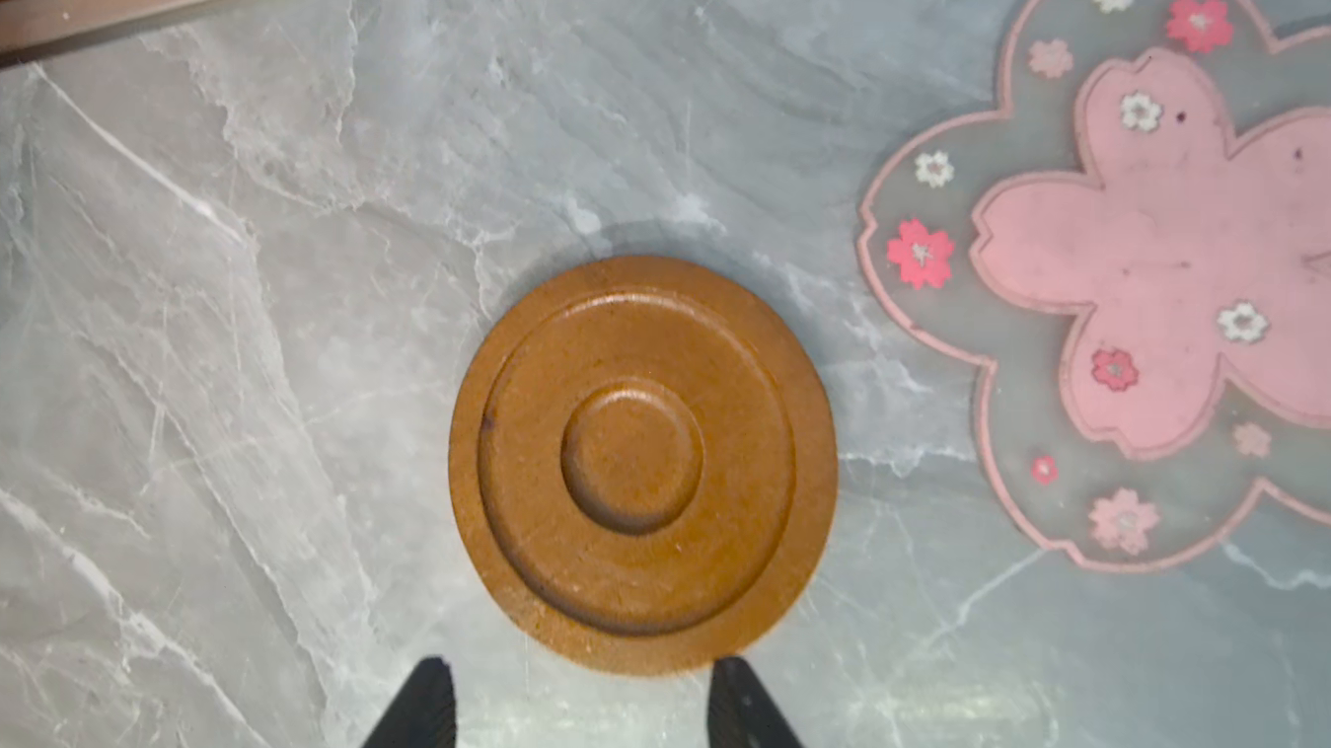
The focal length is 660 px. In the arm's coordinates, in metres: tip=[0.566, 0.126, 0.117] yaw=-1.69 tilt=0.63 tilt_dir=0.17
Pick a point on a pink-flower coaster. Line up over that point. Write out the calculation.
Pink-flower coaster: pixel (1196, 241)
Going straight down, the gripper lands at: (651, 558)
Error right in the image ≈ 0.143 m
Error up in the image ≈ 0.082 m
Image right, in the arm's axes = (cos(yaw), sin(yaw)) = (cos(-1.69), sin(-1.69)) = (-0.119, -0.993)
Image up, in the arm's axes = (-sin(yaw), cos(yaw)) = (0.993, -0.119)
Move = error right · image right + error up · image up = 0.143 · (-0.119, -0.993) + 0.082 · (0.993, -0.119) = (0.064, -0.152) m
Target = tip + move = (0.566, 0.126) + (0.064, -0.152) = (0.630, -0.026) m
Distance to move = √(0.064² + (-0.152)²) = 0.165 m
Lined up to begin with (within 0.02 m)? 0.165 ≥ 0.02, so no
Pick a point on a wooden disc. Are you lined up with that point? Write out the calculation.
Wooden disc: pixel (643, 442)
Going straight down, the gripper lands at: (651, 558)
Error right in the image ≈ -0.003 m
Error up in the image ≈ 0.031 m
Image right, in the arm's axes = (cos(yaw), sin(yaw)) = (cos(-1.69), sin(-1.69)) = (-0.119, -0.993)
Image up, in the arm's axes = (-sin(yaw), cos(yaw)) = (0.993, -0.119)
Move = error right · image right + error up · image up = -0.003 · (-0.119, -0.993) + 0.031 · (0.993, -0.119) = (0.031, -0.001) m
Target = tip + move = (0.566, 0.126) + (0.031, -0.001) = (0.597, 0.125) m
Distance to move = √(0.031² + (-0.001)²) = 0.031 m
Lined up (within 0.02 m)? 0.031 ≥ 0.02, so no
